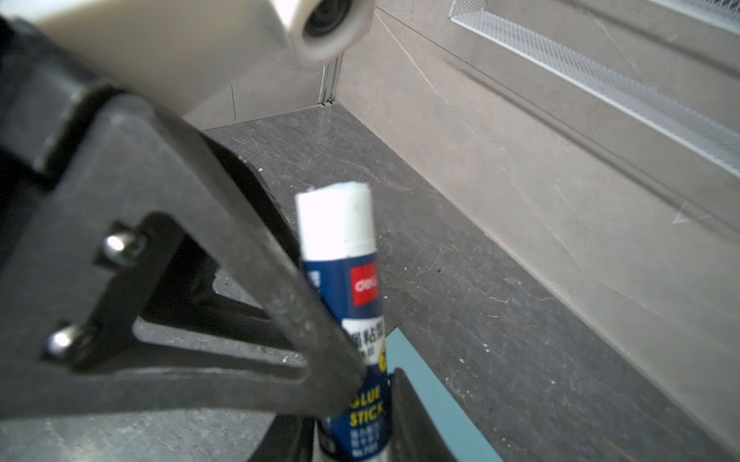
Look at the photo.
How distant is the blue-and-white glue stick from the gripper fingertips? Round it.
~0.06 m
